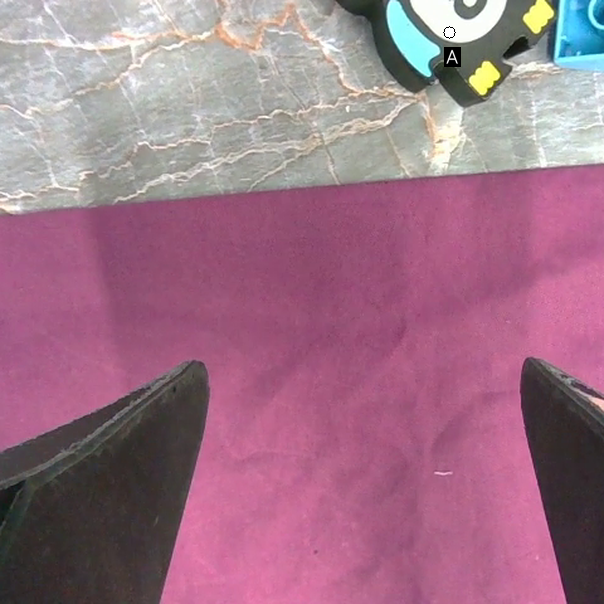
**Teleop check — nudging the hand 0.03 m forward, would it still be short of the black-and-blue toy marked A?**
Yes

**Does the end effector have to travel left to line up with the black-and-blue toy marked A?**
No

